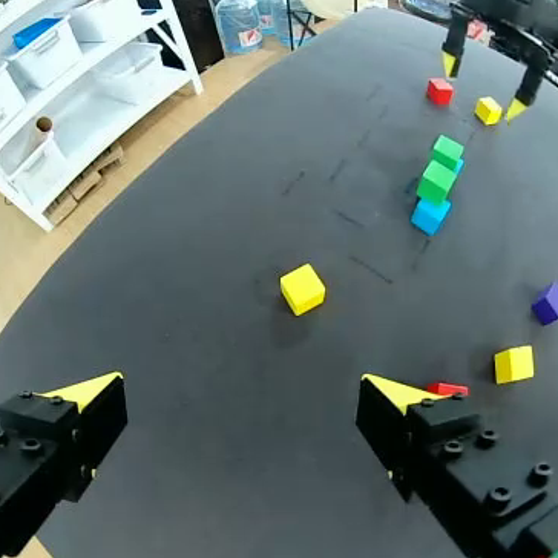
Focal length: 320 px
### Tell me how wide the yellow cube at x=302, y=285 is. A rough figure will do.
about 3 cm

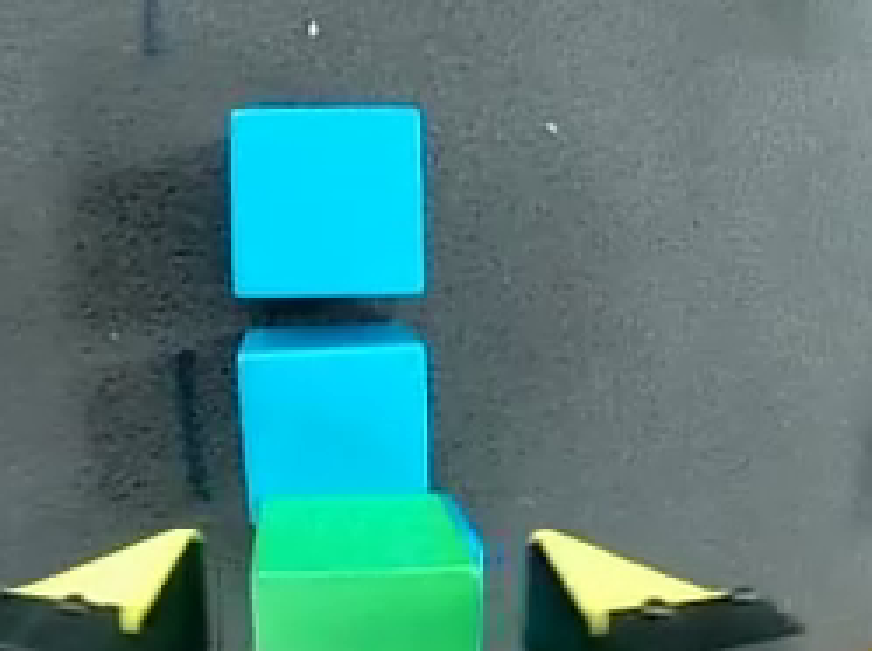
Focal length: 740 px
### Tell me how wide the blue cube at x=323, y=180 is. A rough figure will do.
about 3 cm

